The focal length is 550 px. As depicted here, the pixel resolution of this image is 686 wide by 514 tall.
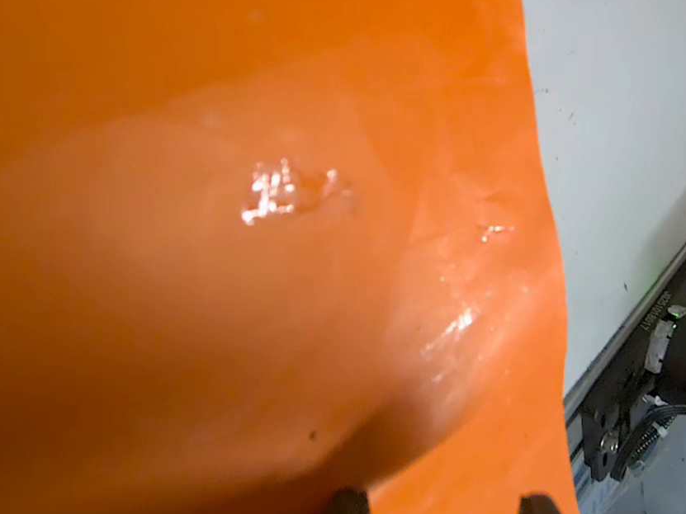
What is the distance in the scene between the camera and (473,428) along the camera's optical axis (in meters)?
0.130

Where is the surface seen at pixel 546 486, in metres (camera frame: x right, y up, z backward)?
(0.059, -0.061, -0.154)

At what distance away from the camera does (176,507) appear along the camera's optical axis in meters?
0.089

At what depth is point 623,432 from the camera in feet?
1.178

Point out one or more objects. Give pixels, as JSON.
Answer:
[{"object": "paper", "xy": [40, 62]}]

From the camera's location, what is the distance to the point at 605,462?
1.156ft

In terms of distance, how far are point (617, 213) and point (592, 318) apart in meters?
0.060

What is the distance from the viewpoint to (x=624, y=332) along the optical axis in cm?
34.8

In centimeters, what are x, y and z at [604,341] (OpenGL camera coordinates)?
(16.8, -5.1, -33.3)

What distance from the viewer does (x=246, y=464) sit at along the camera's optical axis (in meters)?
0.094

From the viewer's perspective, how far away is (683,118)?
12.98 inches

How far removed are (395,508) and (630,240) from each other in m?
0.270

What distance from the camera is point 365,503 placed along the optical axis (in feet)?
0.310

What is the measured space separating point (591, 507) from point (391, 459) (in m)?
0.329
